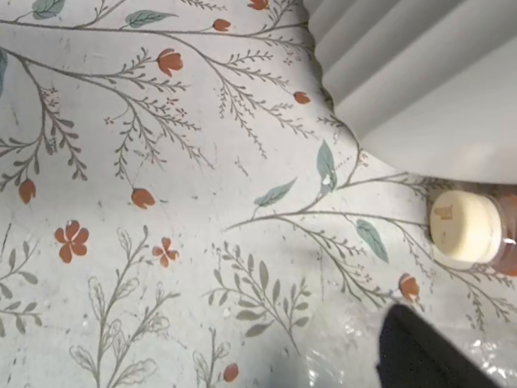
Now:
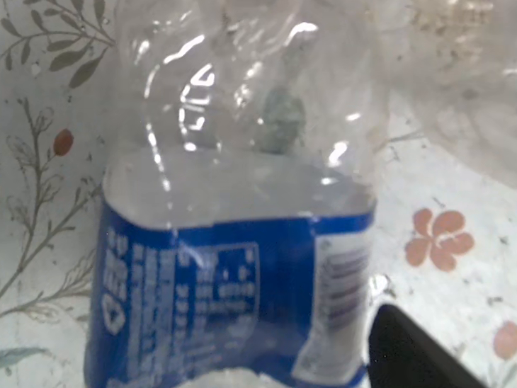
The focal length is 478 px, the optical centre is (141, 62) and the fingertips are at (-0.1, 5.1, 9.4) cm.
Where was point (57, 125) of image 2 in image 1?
[230, 358]
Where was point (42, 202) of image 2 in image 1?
out of view
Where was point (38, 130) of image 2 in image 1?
[216, 356]
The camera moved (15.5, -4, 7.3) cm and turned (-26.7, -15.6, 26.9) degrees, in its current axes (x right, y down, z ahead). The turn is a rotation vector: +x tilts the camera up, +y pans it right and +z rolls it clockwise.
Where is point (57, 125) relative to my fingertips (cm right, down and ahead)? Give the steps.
Same point in image 1: (230, 358)
Lens distortion: small
Corrected for the turn = (230, 358) rotated by (26.7, 15.6, -26.9) degrees = (426, 30)
Parallax in x = 426 − 57 = 369 px
Pixels from centre = 426 − 141 = 285 px
Depth = (focal length × move right − pixels from centre × move ahead) ÷ parallax = (478 × 15.5 − 285 × 7.3) ÷ 369 = (7409 − 2080.5) ÷ 369 = 5328.5 ÷ 369 = 14.4 cm
Right of the camera = (x − centre x) × depth ÷ focal length = (57 − 141) × 14.4 ÷ 478 = -2.5 cm
Down from the camera = (y − centre y) × depth ÷ focal length = (125 − 62) × 14.4 ÷ 478 = 1.9 cm
From the fingertips = (right, down, depth) − fingertips = (-2.5, 1.9, 14.4) − (-0.1, 5.1, 9.4) = (-2.4, -3.2, 5.0) cm
If I closed now, would that point be between the fingertips? no
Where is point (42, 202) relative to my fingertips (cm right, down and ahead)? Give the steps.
Same point in image 1: out of view, so can't triangulate
Estimated depth ≈ 14.9 cm
Right of the camera ≈ -3.1 cm
Down from the camera ≈ 4.1 cm
From the fingertips = (right, down, depth) − fingertips = (-3.1, 4.1, 14.9) − (-0.1, 5.1, 9.4) = (-3.0, -1.0, 5.5) cm
If I closed now, would that point be between the fingertips? no
